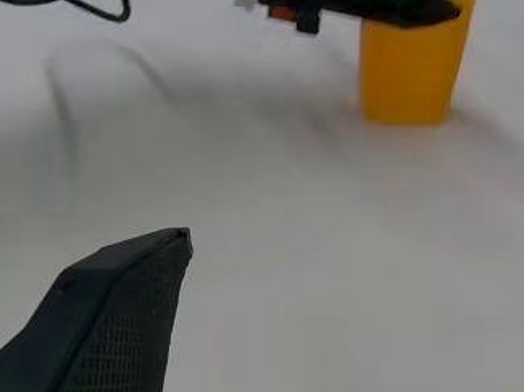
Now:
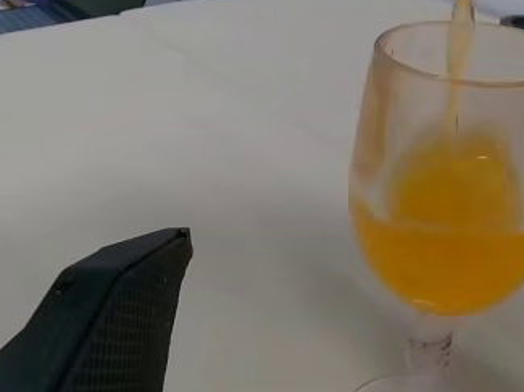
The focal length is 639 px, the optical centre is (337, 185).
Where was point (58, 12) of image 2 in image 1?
out of view
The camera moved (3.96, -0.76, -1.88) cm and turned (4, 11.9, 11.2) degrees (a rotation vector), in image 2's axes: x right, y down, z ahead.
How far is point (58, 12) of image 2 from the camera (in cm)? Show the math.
In image 1: out of view, so can't triangulate
Depth by eye: about 101.5 cm
